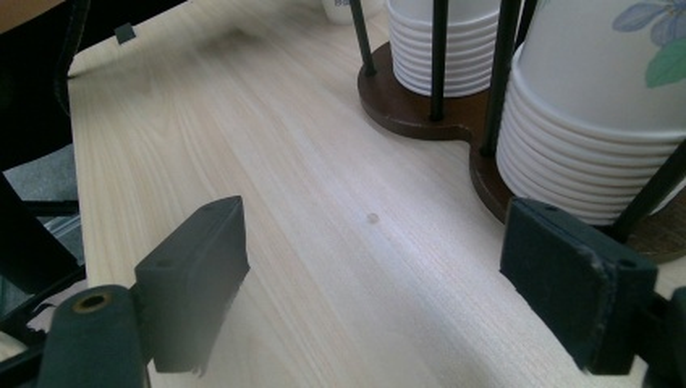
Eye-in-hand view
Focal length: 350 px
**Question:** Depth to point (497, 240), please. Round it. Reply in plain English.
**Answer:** Point (497, 240) sits about 0.16 m away.

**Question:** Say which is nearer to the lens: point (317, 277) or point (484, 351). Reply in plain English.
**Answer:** Pretty sure it's point (484, 351).

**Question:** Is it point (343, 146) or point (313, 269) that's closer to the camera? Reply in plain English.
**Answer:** Point (313, 269), by the look of it.

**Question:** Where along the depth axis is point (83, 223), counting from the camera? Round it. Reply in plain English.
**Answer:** 0.23 m.

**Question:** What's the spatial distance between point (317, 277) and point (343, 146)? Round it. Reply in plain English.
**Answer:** ~0.09 m

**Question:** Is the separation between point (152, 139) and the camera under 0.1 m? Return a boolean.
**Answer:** false

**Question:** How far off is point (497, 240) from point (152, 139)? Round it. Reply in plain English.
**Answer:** ~0.25 m

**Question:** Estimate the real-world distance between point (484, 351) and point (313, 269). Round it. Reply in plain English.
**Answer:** Close to 0.08 m.

